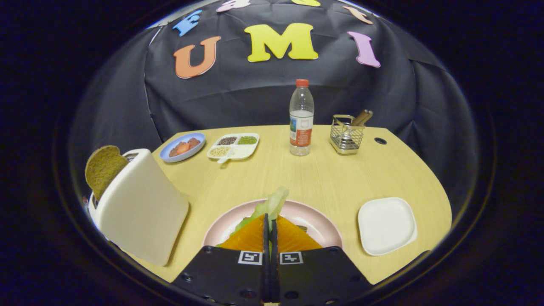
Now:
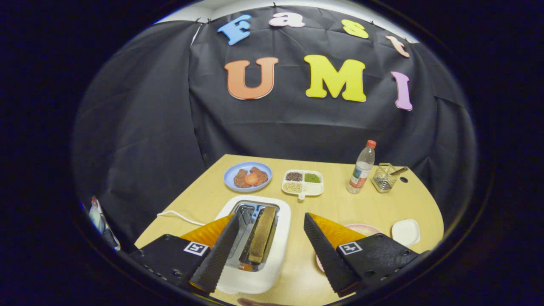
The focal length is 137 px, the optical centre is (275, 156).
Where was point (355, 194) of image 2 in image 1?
[300, 156]
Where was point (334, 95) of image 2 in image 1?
[279, 56]
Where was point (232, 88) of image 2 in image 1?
[179, 70]
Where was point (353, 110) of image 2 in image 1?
[304, 68]
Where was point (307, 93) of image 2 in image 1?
[249, 59]
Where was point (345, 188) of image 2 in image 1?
[288, 149]
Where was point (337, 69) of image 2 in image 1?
[280, 33]
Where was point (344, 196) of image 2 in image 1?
[283, 159]
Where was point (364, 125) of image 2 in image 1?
[320, 81]
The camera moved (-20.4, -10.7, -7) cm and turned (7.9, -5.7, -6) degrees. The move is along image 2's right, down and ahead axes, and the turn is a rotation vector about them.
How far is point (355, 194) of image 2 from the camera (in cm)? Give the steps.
Match in image 1: (300, 156)
Lens distortion: too large to triangulate
Depth by eye ≈ 45.2 cm
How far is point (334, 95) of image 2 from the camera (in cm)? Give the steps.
Match in image 1: (279, 56)
Lens distortion: too large to triangulate
Depth by eye ≈ 64.6 cm
